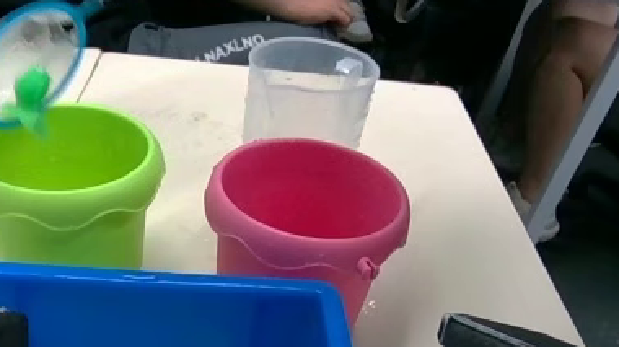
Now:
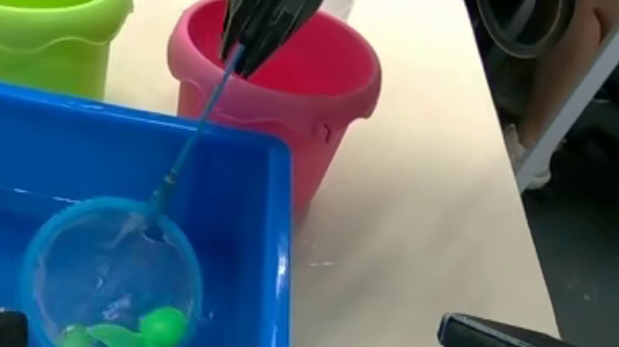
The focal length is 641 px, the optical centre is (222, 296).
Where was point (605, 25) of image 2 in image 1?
[585, 81]
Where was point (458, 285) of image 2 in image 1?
out of view
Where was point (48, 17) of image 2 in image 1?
[91, 195]
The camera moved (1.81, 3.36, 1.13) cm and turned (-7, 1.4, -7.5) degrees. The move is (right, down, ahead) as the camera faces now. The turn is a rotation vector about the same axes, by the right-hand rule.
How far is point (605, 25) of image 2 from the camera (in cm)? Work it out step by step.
In image 1: (585, 81)
Lens distortion: too large to triangulate
Estimated depth ≈ 106.3 cm
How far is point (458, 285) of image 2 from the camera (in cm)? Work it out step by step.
In image 1: out of view, so can't triangulate
Estimated depth ≈ 37.5 cm
